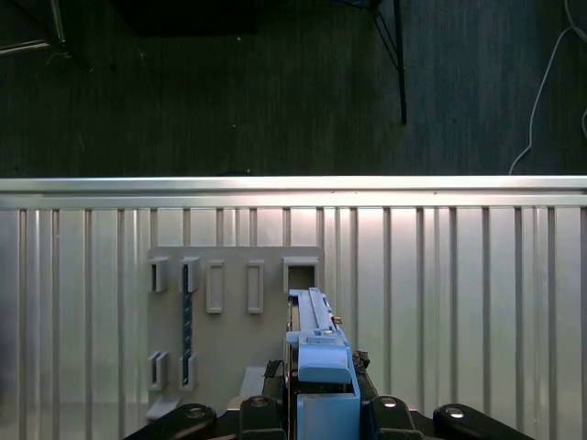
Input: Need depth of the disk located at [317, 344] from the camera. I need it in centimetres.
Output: 14
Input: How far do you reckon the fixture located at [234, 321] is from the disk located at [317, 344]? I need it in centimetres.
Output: 30
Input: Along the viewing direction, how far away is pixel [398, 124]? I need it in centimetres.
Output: 126
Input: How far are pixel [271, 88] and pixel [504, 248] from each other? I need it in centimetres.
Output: 102
